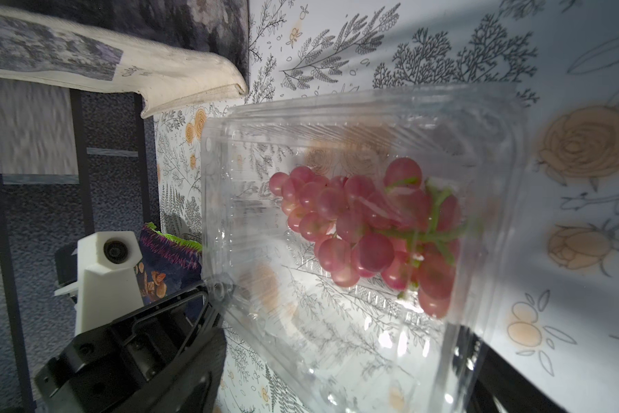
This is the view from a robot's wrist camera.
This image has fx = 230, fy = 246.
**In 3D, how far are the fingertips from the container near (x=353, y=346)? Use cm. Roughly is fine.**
11

